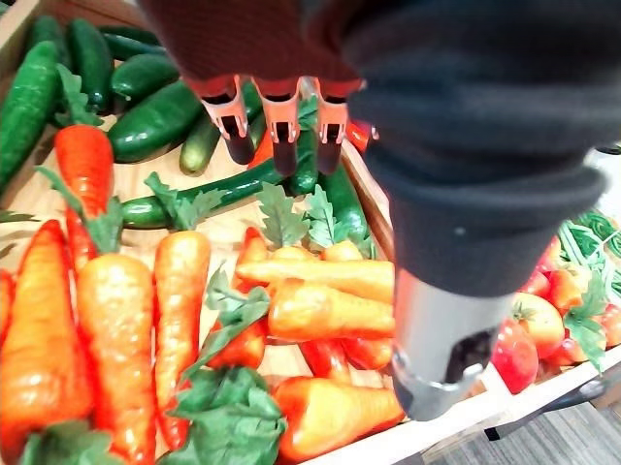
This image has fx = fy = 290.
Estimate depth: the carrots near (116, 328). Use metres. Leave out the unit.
0.18
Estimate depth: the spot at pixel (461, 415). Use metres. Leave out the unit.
0.23
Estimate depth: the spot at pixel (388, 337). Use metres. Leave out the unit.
0.23
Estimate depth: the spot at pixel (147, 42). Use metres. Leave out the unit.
0.44
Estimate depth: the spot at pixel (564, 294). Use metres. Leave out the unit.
0.34
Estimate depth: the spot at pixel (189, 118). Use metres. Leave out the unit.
0.36
